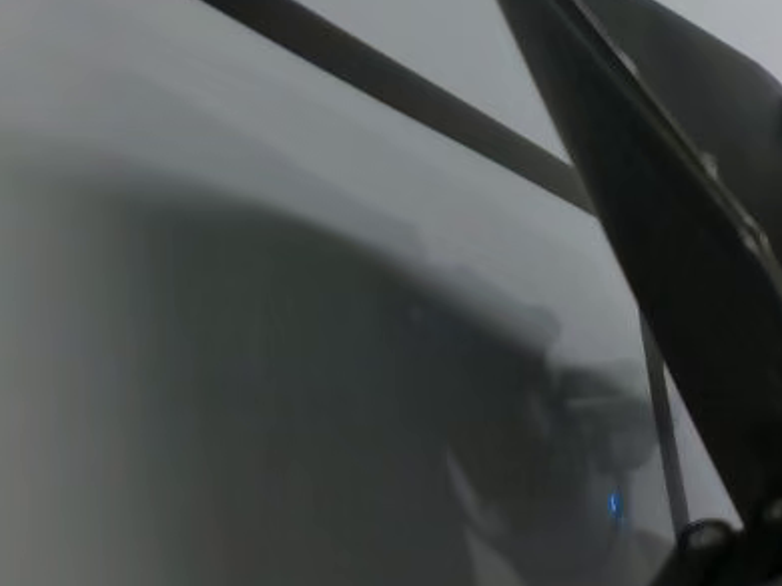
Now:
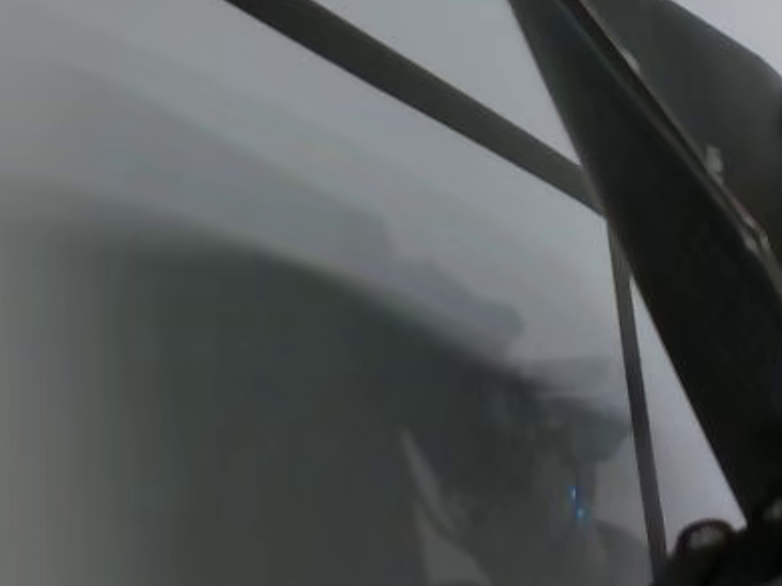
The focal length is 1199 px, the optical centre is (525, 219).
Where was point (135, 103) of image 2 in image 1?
[163, 135]
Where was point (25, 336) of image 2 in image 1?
[60, 378]
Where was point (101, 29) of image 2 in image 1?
[127, 61]
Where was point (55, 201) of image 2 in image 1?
[86, 239]
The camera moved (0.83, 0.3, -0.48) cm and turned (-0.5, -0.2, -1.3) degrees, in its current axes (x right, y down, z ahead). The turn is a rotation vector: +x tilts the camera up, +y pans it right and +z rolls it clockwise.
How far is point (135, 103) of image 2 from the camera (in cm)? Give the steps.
In image 1: (163, 135)
Lens distortion: small
With the camera's turn undone = (163, 135) rotated by (0.5, 0.2, 1.3) degrees = (169, 116)
Disparity in x = 169 − 135 = 34 px
Pixels from centre = 169 − 525 = -356 px
Depth = (focal length × move right − pixels from centre × move ahead) / disparity = (1199 × 0.83 − (-356) × (-0.48)) / 34 = (995.17 − 170.88) / 34 = 824.29 / 34 = 24.2 cm
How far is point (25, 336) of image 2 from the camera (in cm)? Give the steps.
In image 1: (60, 378)
Lens distortion: small
With the camera's turn undone = (60, 378) rotated by (0.5, 0.2, 1.3) degrees = (62, 357)
Disparity in x = 62 − 25 = 37 px
Pixels from centre = 62 − 525 = -463 px
Depth = (focal length × move right − pixels from centre × move ahead) / disparity = (1199 × 0.83 − (-463) × (-0.48)) / 37 = (995.17 − 222.24) / 37 = 772.93 / 37 = 20.9 cm
